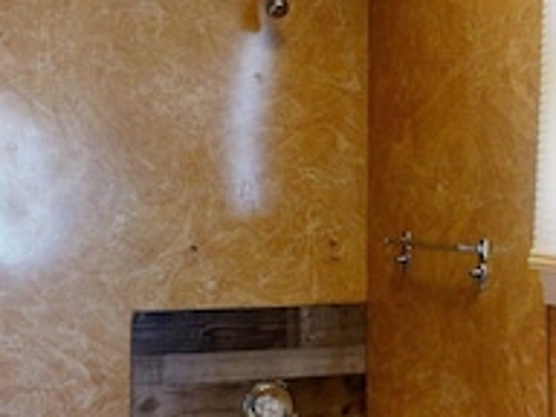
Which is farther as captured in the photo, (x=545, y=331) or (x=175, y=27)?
(x=175, y=27)

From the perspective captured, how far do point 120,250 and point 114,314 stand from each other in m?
0.20

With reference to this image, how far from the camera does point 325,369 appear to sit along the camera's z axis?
3044 millimetres

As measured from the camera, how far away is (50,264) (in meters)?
2.82

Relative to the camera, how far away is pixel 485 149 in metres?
2.26

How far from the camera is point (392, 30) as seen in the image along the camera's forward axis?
284cm

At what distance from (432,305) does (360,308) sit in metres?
0.53

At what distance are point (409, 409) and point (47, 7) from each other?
1601 millimetres

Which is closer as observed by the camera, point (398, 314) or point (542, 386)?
point (542, 386)

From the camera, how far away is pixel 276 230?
300cm

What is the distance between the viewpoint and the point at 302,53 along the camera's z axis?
9.84ft

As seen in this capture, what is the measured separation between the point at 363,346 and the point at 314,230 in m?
0.42

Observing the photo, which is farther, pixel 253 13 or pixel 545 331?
pixel 253 13

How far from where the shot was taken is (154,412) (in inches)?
115

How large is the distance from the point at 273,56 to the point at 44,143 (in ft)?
2.47

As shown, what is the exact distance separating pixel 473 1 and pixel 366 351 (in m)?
1.27

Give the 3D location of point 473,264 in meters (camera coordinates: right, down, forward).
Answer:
(0.50, 0.15, 2.32)

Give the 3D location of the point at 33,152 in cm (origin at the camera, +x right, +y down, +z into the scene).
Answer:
(-71, -16, 280)

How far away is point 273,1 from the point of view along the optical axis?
291cm

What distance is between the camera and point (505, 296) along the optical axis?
7.12 ft

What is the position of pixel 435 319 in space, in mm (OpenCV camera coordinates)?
(446, 313, 2548)
